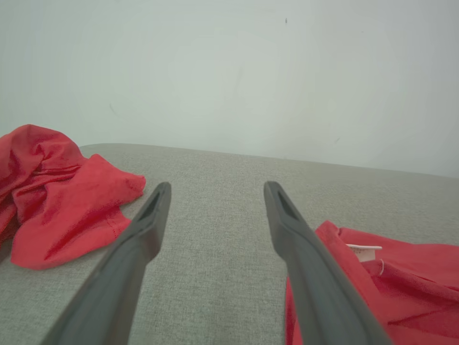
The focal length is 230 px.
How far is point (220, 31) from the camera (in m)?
0.501
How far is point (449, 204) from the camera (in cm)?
34.2
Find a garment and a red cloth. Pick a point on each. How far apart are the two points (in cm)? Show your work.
Garment: pixel (409, 288), depth ≈ 18.8 cm
Red cloth: pixel (27, 201), depth ≈ 22.3 cm
Gap in the image plane ≈ 35.3 cm
Depth gap = 22.3 - 18.8 = 3.5 cm
Distance = sqrt(gap in the image plane^2 + depth gap^2) = sqrt(35.3^2 + 3.5^2) = 35.5 cm
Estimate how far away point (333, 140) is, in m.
0.592
